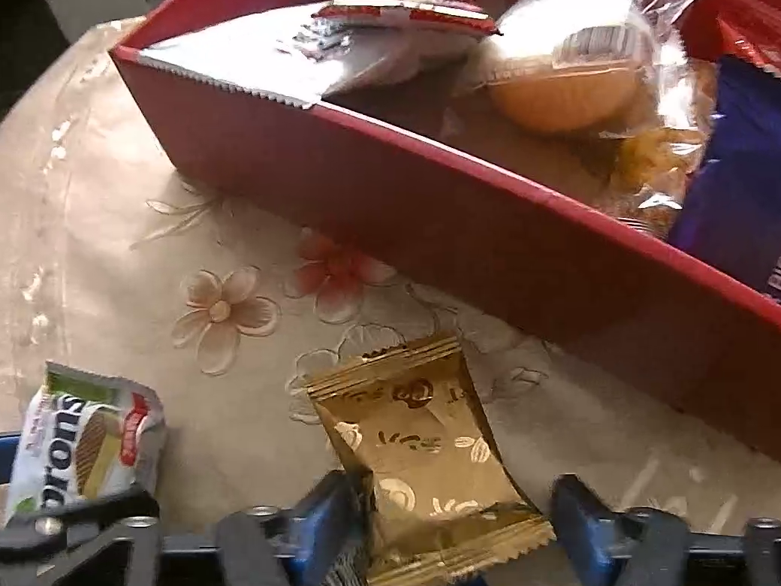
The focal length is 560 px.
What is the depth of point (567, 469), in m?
0.167
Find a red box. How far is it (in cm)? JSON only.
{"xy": [522, 251], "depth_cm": 14.1}
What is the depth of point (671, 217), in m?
0.164
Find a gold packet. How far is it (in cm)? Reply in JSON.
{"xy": [401, 414], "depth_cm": 14.0}
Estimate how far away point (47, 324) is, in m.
0.188
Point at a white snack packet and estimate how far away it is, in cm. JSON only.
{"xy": [91, 438], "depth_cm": 15.0}
